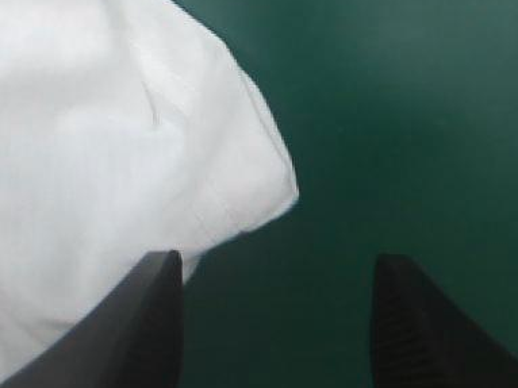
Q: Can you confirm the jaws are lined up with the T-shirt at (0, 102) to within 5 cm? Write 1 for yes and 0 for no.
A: 0
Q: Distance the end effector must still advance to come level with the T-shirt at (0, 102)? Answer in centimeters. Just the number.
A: 4.9
